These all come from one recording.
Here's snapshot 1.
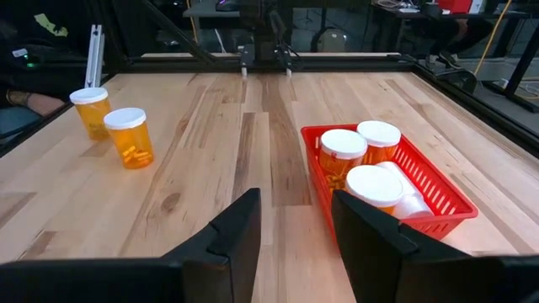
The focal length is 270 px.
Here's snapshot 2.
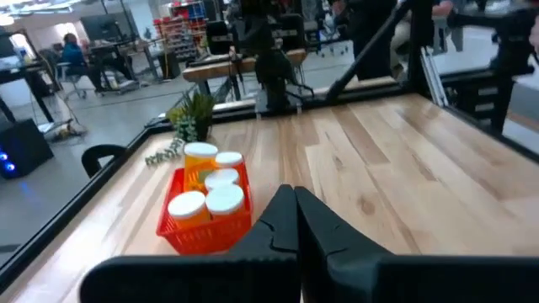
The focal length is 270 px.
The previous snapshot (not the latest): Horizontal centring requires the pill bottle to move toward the right.
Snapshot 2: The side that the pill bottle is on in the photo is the left.
